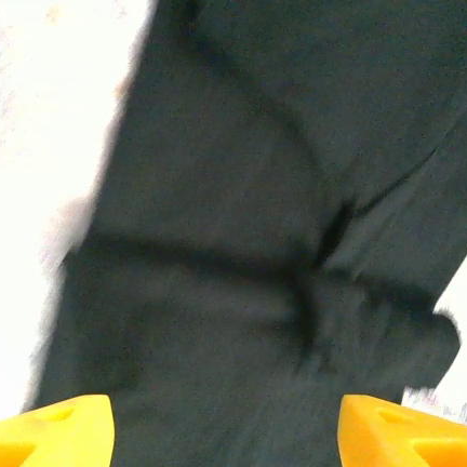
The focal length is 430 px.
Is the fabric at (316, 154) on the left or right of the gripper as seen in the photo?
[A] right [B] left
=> A
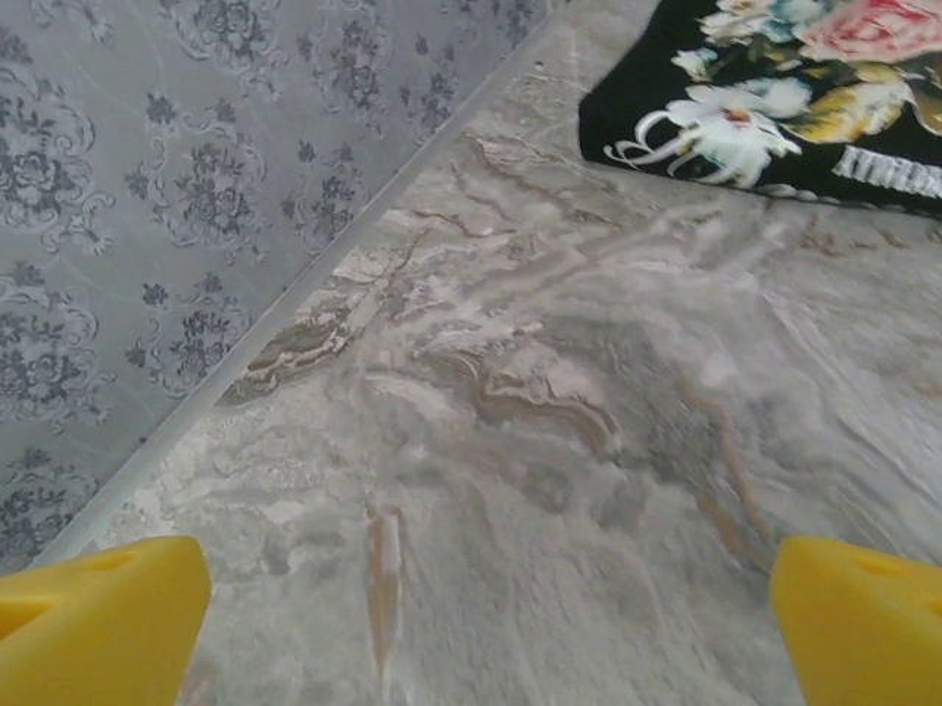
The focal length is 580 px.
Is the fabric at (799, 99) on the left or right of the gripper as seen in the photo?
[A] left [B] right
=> B
